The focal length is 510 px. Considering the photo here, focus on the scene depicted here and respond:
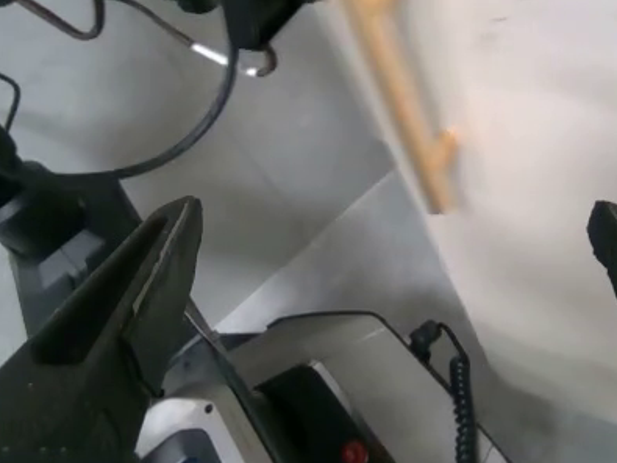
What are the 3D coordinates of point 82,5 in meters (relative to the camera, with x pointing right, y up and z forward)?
(-0.267, 0.269, 0.636)

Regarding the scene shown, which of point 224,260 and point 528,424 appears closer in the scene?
point 528,424

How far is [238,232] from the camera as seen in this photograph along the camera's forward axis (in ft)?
3.126

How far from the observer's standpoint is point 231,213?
921 mm

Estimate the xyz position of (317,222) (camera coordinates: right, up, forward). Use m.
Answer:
(0.021, 0.017, 1.030)

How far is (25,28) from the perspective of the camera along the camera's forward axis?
623 millimetres

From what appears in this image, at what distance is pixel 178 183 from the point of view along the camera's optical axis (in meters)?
0.832

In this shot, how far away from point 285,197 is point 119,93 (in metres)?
0.347

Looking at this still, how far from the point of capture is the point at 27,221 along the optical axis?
1.962 feet

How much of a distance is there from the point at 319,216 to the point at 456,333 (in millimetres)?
362

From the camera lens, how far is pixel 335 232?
1025mm

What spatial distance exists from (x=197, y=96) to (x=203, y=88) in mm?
15

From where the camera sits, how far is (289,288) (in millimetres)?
1002

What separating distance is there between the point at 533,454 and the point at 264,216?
58.4 cm

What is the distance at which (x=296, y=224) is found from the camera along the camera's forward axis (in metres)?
1.007

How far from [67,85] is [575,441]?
0.804 metres

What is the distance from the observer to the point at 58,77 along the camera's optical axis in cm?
66.7

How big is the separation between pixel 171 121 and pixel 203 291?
14.35 inches

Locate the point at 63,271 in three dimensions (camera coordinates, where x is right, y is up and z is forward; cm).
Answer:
(-27.9, -4.6, 62.0)

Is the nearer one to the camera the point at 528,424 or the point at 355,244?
the point at 528,424

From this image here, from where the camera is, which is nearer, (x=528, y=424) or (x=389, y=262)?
(x=528, y=424)
